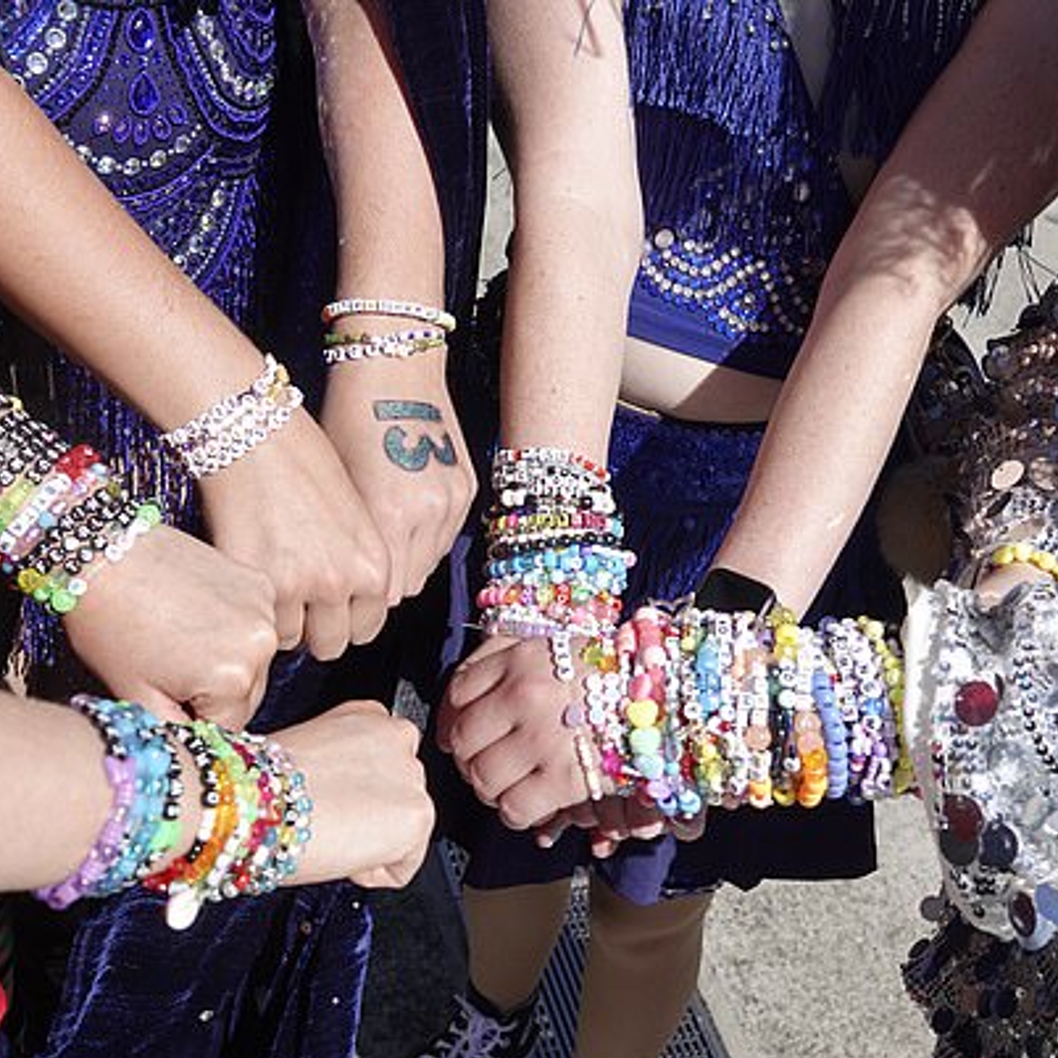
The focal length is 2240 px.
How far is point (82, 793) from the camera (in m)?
0.79
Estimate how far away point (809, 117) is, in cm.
109.6
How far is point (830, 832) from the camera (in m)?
1.16
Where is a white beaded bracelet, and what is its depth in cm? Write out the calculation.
Position in the image: (235, 422)
Edges: (180, 461), (290, 382)
Span in pixels = sqrt((290 - 180)**2 + (461 - 382)**2) = 135 px
Physical span ~ 5.8 cm
Depth = focal length * physical span / span in pixels = 2240 * 5.8 / 135 = 96.2 cm
